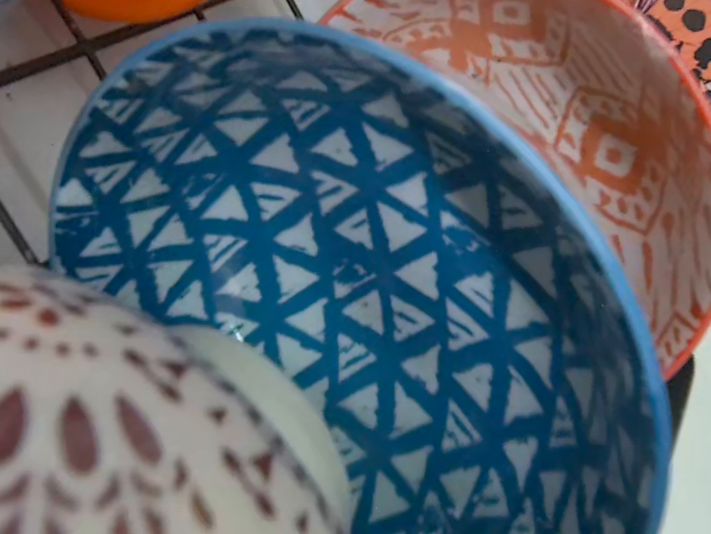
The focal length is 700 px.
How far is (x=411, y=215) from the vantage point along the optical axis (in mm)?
124

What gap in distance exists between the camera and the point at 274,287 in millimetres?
149

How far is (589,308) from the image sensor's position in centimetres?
10.0

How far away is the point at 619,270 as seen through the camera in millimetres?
86

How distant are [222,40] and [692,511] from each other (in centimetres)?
32.7

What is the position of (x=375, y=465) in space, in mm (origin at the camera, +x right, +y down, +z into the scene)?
(4, 36, 142)

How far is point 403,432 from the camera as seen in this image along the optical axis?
0.455ft

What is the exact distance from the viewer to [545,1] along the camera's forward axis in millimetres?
146

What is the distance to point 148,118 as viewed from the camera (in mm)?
122

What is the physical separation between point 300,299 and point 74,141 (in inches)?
2.11

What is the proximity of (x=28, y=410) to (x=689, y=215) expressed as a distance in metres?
0.137

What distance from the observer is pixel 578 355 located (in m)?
0.110

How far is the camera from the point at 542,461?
120mm

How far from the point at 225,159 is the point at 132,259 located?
0.029 meters

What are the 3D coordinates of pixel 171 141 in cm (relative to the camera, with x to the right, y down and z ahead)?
(-3.5, -2.3, 13.2)

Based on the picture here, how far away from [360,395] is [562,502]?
4.4cm

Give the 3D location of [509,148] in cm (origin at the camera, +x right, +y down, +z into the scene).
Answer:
(1.9, -1.4, 8.5)
